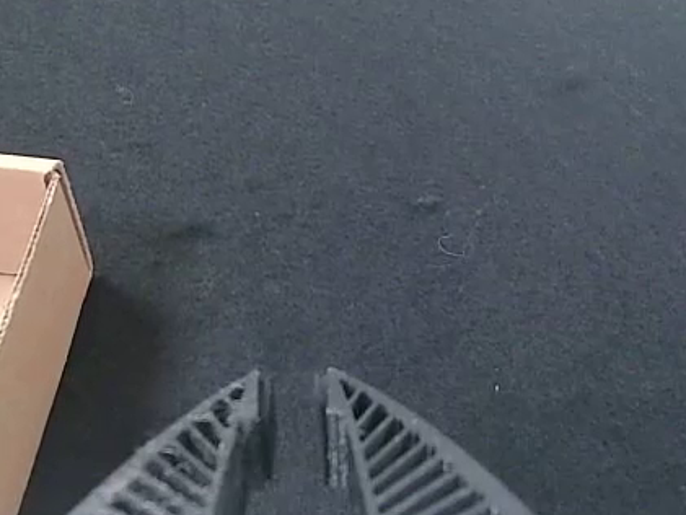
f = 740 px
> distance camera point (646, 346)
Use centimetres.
25.3 centimetres
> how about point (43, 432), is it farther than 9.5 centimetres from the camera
Yep
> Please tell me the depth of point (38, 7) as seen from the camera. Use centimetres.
35.2 centimetres
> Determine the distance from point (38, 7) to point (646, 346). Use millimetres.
303 millimetres
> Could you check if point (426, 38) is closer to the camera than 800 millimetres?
Yep
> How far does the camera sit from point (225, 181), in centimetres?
28.8 centimetres
